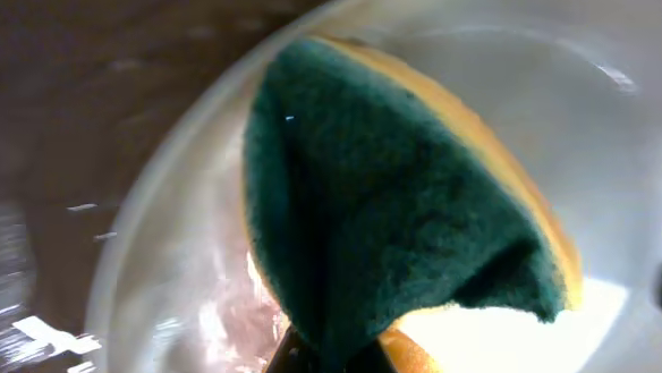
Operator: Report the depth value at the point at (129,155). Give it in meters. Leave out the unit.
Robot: 0.086
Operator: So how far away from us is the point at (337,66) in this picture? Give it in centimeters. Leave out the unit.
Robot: 8.4
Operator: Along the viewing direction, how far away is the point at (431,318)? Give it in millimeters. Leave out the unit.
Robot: 118
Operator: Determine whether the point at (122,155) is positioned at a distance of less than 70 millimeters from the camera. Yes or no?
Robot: no
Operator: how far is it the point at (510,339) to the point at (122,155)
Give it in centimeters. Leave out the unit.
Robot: 13.7
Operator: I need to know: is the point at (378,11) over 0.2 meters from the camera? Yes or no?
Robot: no
